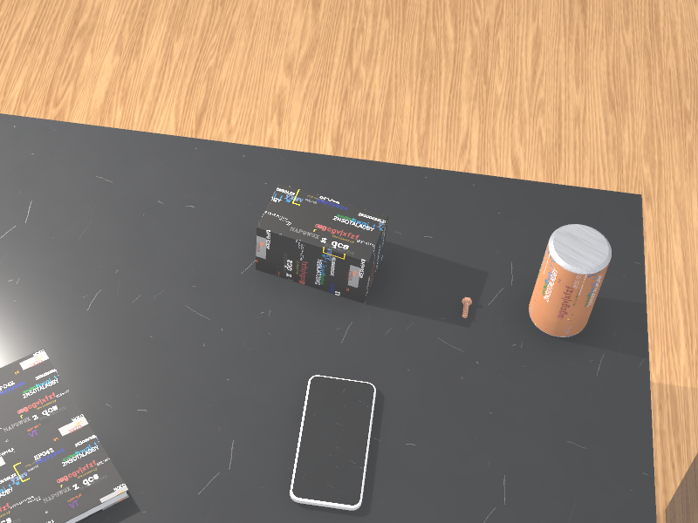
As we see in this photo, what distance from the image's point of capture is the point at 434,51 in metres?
2.834

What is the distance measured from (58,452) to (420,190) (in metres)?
0.530

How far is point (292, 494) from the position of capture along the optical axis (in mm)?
1292

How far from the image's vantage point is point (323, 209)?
4.695 ft

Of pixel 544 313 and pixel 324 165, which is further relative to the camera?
pixel 324 165

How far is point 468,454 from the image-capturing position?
4.407 feet

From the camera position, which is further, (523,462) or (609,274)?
(609,274)

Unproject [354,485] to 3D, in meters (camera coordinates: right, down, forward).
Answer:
(0.006, 0.221, 1.303)

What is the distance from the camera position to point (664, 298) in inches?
97.10

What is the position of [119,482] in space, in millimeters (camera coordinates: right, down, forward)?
(-222, 214, 1277)

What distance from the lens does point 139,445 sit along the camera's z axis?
1322 millimetres

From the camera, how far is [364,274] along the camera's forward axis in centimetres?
141.0

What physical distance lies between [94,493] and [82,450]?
0.050 meters

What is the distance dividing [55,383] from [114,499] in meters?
0.144

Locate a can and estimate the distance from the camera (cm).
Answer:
(569, 280), 136.0 cm

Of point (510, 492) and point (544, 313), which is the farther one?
point (544, 313)

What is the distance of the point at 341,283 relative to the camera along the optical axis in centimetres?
143.6

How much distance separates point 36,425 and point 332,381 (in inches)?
11.93
